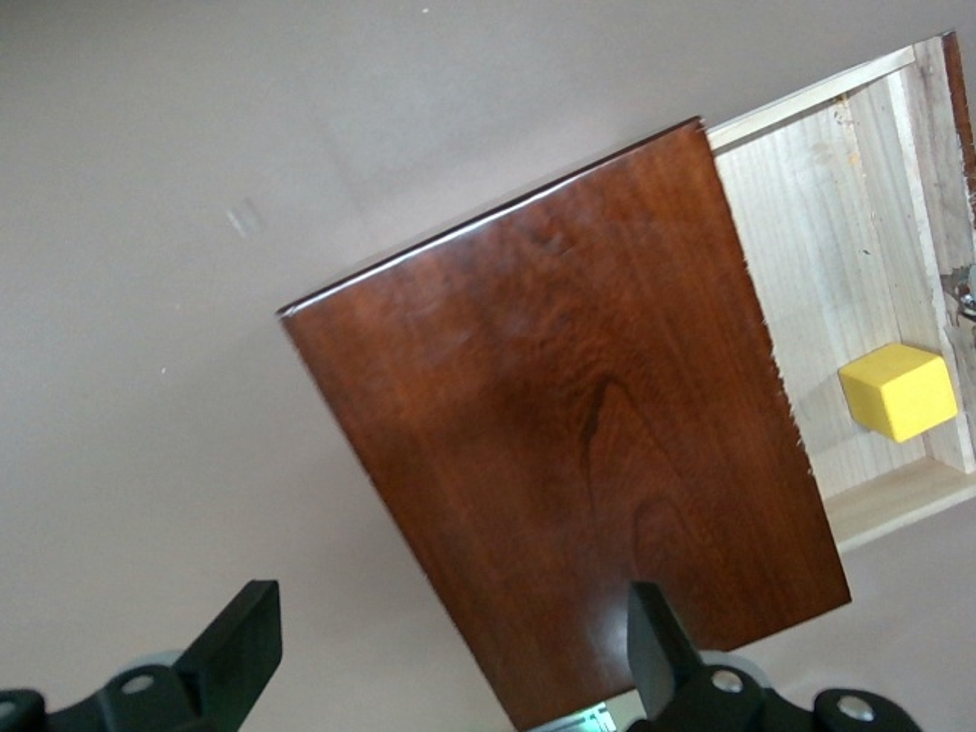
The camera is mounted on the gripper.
The separation between the fingertips and the yellow block measures 0.388m.
